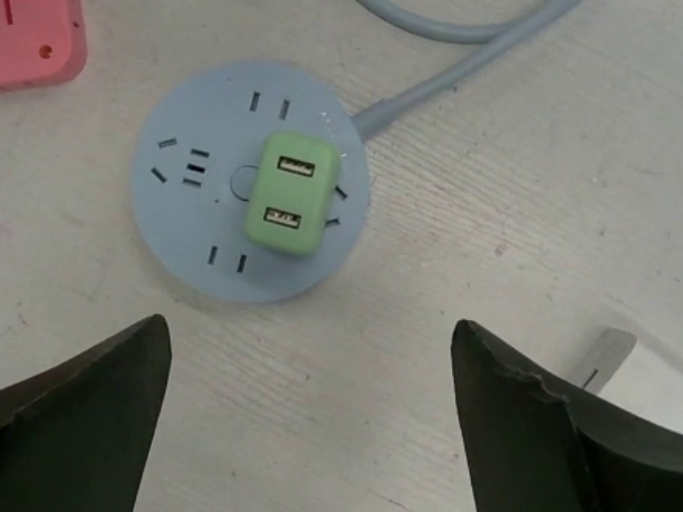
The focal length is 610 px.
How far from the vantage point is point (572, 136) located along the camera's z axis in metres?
0.278

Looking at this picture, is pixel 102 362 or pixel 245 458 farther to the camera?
pixel 245 458

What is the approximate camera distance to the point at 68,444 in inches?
3.63

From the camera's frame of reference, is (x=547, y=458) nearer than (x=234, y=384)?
Yes

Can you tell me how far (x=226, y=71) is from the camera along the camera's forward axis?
25.0 centimetres

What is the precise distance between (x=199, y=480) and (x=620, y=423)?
0.802 ft

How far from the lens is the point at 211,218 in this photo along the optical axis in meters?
0.253

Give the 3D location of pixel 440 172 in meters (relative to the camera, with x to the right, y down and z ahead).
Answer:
(0.045, -0.038, 0.279)

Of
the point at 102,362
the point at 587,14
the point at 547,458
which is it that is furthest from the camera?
the point at 587,14

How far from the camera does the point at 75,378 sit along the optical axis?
99 millimetres

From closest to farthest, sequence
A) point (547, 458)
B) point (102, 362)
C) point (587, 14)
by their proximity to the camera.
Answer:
1. point (547, 458)
2. point (102, 362)
3. point (587, 14)

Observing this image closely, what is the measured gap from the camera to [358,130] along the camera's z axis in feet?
0.901

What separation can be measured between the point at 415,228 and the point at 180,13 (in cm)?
14.6

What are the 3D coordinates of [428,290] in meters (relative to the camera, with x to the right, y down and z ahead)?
(0.040, 0.016, 0.282)

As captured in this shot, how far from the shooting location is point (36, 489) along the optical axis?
8.2 centimetres

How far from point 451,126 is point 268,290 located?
11.2cm

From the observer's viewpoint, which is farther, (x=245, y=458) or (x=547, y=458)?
(x=245, y=458)

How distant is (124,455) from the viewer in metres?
0.117

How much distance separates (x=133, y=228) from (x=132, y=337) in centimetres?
17.0

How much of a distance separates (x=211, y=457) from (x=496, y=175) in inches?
7.41

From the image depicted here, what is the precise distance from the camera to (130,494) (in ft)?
0.404

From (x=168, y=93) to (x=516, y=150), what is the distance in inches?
6.12

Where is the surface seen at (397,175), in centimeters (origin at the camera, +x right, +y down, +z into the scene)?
(2.5, -3.7, 27.9)
